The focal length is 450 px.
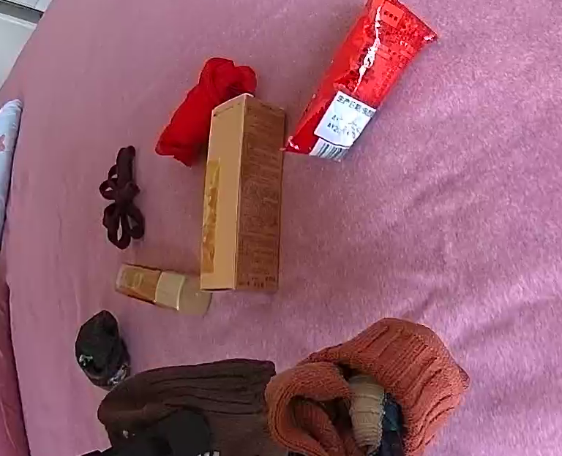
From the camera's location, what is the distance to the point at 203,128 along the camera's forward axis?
12.72 inches

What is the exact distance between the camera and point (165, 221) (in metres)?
0.384

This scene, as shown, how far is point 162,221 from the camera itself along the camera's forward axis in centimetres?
38.9

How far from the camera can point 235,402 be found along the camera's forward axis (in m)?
0.158

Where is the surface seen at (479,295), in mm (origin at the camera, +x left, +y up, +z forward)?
(-87, -27, 182)

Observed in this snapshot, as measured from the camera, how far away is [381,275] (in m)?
0.222

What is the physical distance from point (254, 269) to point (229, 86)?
0.449 ft

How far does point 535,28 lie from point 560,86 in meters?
0.038

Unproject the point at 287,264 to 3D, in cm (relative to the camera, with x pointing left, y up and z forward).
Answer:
(-0.4, -2.2, 27.2)

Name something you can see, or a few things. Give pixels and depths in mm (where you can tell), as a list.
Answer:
- red snack wrapper [361, 74]: 224 mm
- dark brown sock [233, 403]: 158 mm
- gold carton [244, 194]: 267 mm
- red knotted cloth [204, 109]: 317 mm
- dark brown knotted band [123, 196]
- gold cap [185, 294]: 313 mm

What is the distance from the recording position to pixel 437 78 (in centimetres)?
22.2

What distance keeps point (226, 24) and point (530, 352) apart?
0.360m

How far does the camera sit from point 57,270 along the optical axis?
569 mm

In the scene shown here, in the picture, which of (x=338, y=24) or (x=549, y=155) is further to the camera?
(x=338, y=24)

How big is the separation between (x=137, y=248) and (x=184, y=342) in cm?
12.3

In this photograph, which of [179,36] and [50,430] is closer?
[179,36]

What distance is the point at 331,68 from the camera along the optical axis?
0.232m

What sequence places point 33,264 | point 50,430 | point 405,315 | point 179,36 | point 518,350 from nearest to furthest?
point 518,350 < point 405,315 < point 179,36 < point 50,430 < point 33,264
